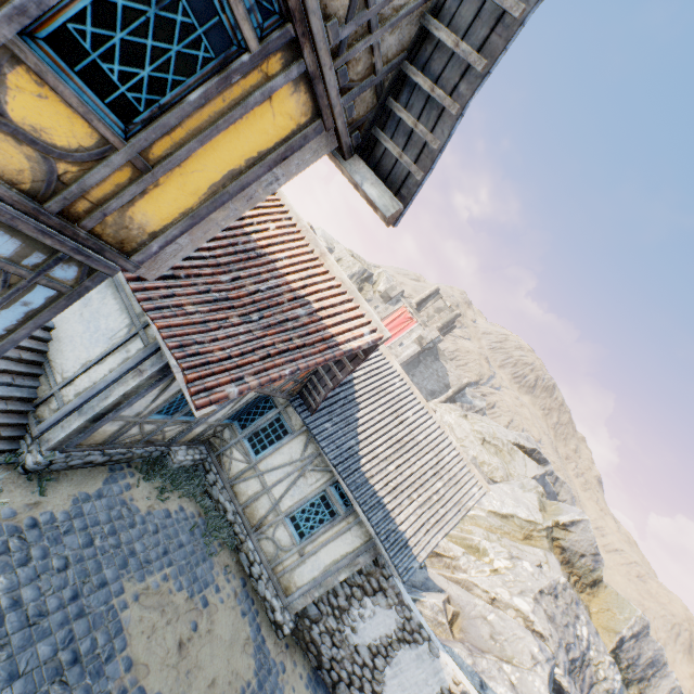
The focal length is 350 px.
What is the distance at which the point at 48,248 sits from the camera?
3359 mm

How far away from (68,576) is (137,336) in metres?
3.84

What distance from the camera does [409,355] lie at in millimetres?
43062

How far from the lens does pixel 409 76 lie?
3947 mm

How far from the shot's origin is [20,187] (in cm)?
290

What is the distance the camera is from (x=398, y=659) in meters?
8.88

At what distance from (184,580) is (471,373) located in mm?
78491

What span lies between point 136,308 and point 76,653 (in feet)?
16.8

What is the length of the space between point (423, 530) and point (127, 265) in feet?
28.6

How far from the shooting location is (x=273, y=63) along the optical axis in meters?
3.24

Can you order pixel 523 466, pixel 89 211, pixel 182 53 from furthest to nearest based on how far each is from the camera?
1. pixel 523 466
2. pixel 89 211
3. pixel 182 53

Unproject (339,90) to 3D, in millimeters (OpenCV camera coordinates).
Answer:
(-77, -2806, 3797)

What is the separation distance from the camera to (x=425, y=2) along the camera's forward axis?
3.49 meters

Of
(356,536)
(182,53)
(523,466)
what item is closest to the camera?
(182,53)

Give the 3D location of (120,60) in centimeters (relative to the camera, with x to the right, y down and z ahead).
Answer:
(-171, -216, 262)

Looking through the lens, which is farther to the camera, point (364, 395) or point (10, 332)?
point (364, 395)

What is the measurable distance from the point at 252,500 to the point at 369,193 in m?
8.47

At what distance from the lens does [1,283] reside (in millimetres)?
3377

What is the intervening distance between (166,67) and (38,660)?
700 centimetres

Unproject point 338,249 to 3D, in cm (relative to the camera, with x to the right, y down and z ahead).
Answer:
(-125, -1494, 5341)

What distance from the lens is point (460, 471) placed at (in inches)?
407

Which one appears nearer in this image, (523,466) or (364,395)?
(364,395)

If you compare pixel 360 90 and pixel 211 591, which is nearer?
pixel 360 90
